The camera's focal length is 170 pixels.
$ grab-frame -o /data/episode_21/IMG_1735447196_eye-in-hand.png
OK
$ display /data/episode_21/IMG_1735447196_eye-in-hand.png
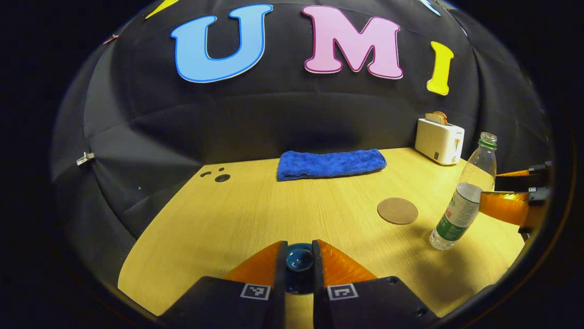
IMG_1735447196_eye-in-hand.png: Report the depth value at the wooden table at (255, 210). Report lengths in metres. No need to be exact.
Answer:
0.37 m
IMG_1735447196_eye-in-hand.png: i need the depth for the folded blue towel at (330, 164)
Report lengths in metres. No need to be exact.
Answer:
0.54 m
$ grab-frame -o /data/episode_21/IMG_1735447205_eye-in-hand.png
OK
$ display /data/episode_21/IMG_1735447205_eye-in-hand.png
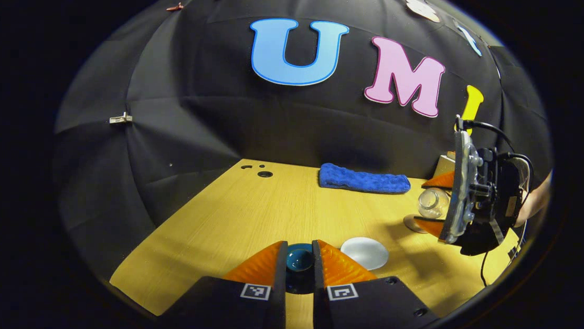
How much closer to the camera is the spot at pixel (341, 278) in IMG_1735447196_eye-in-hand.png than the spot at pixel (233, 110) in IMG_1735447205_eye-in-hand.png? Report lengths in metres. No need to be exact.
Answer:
0.49 m
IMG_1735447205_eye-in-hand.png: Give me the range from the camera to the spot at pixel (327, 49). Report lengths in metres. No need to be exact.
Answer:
0.42 m
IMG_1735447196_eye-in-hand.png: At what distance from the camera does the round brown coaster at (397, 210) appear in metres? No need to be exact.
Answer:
0.31 m
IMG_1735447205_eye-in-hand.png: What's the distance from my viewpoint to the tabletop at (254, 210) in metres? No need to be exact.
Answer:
0.38 m
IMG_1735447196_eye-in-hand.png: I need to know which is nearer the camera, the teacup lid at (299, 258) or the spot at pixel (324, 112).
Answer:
The teacup lid at (299, 258)
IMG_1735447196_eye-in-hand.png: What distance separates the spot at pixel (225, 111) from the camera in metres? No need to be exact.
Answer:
0.49 m
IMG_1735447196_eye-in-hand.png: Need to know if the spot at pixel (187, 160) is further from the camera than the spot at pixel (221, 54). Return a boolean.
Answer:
True
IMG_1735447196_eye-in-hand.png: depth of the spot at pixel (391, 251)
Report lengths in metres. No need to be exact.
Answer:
0.21 m
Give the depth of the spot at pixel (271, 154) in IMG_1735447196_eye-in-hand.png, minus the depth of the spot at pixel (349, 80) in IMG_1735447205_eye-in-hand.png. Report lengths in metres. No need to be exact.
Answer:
0.14 m
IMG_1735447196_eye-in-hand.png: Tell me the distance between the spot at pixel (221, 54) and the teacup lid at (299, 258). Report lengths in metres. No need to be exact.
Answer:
0.56 m
